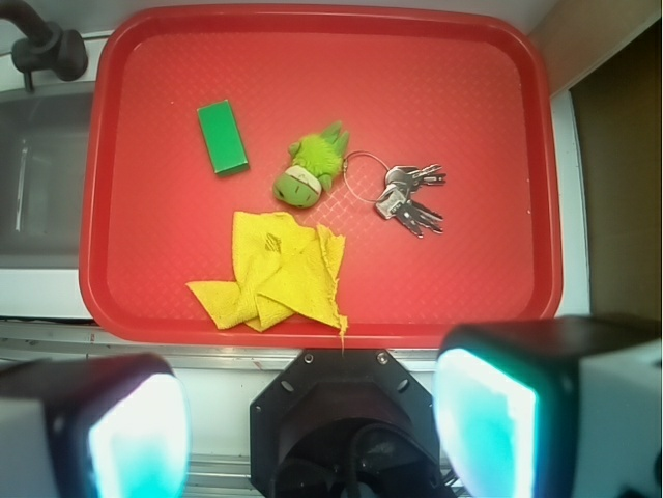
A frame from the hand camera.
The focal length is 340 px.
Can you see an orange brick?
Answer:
No.
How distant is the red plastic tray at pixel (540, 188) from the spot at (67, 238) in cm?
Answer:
42.8
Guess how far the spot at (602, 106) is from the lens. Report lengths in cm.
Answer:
28.6
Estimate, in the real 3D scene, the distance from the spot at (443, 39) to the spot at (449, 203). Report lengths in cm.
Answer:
16.1
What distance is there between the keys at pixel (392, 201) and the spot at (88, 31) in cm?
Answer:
34.2
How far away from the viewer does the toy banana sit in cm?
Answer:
Not in this picture.
